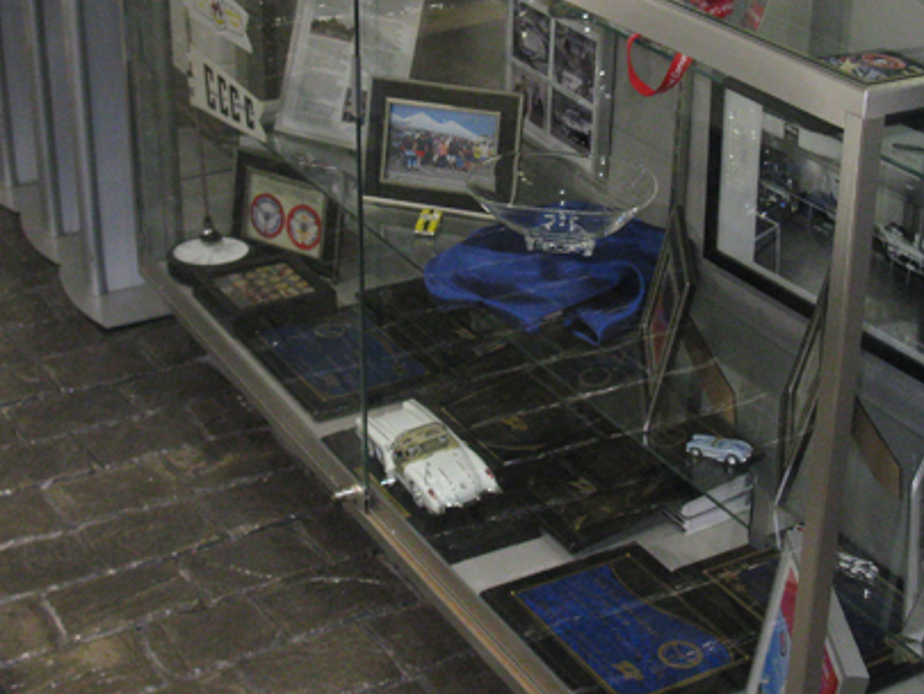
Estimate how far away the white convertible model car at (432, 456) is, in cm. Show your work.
Endpoints: (370, 411), (470, 504)
Actual size ≈ 22.8 cm
Size in pixels = √((470 - 370)² + (504 - 411)²) = 137 px
Focal length ≈ 1560 px
Depth = focal length × actual size / size in pixels = 1560 × 22.8 / 137 = 259.6 cm
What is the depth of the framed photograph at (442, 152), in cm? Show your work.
Endpoints: (367, 126), (518, 147)
Actual size ≈ 24.9 cm
Size in pixels = √((518 - 367)² + (147 - 126)²) = 152 px
Depth = focal length × actual size / size in pixels = 1560 × 24.9 / 152 = 255.6 cm
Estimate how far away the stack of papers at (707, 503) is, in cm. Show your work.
Endpoints: (673, 521), (752, 480)
Actual size ≈ 12.8 cm
Size in pixels = √((752 - 673)² + (521 - 480)²) = 89 px
Depth = focal length × actual size / size in pixels = 1560 × 12.8 / 89 = 224.4 cm
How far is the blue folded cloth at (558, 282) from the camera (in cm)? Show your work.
Endpoints: (423, 282), (653, 276)
Actual size ≈ 37.4 cm
Size in pixels = √((653 - 423)² + (282 - 276)²) = 230 px
Depth = focal length × actual size / size in pixels = 1560 × 37.4 / 230 = 253.7 cm
